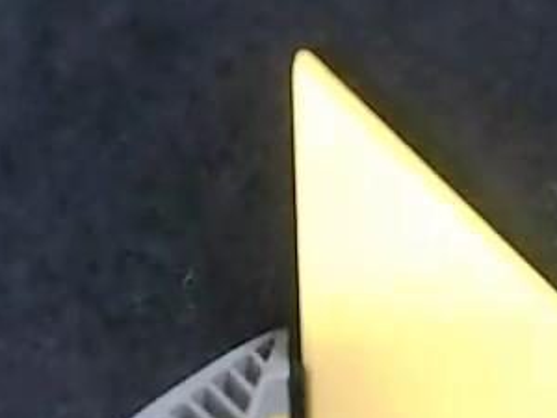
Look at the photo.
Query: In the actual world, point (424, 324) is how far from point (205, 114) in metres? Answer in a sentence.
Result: It's about 0.04 metres.
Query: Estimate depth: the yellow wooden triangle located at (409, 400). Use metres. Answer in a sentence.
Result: It's about 0.12 metres away.
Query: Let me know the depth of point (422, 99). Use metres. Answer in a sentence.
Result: That's 0.10 metres.
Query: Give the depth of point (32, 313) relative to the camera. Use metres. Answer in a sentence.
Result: It's about 0.12 metres away.
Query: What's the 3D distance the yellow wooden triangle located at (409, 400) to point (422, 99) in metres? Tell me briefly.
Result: 0.04 metres
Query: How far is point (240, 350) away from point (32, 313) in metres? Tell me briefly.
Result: Around 0.03 metres.
